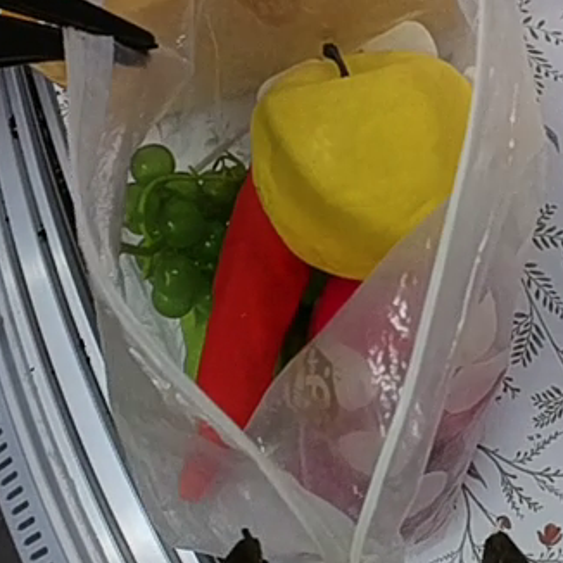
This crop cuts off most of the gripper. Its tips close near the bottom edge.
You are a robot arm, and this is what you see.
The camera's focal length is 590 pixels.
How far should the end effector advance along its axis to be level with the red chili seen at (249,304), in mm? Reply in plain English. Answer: The fingertips would draw level with the red chili seen at (249,304) after a forward move of 102 millimetres.
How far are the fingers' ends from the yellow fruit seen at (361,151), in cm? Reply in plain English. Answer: From the fingertips, the distance to the yellow fruit seen at (361,151) comes to 10.3 centimetres.
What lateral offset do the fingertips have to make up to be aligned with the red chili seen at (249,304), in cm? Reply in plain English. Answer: Taken left-right from the claw, the red chili seen at (249,304) is located 3.8 centimetres left.
